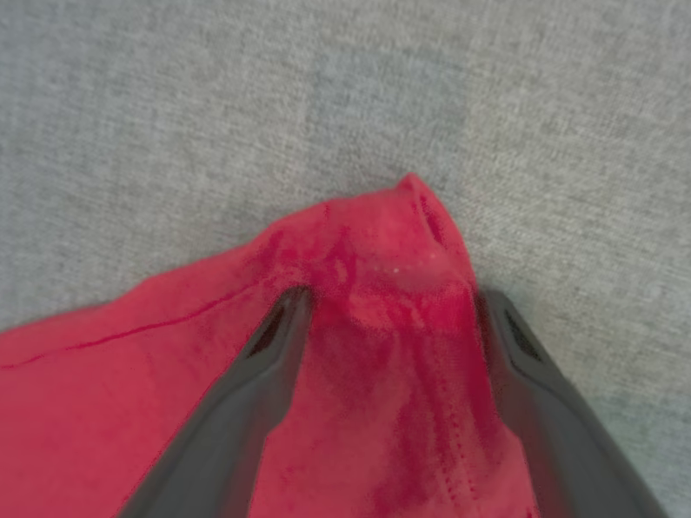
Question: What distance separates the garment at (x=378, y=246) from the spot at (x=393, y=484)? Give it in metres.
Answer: about 0.061 metres

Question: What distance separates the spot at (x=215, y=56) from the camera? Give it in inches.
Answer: about 3.4 inches

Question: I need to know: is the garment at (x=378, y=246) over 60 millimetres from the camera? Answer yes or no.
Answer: yes

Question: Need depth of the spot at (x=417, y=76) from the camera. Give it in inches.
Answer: about 3.3 inches

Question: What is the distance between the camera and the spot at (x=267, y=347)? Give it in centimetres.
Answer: about 8.3 centimetres

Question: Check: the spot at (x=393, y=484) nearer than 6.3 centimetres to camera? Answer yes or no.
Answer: no

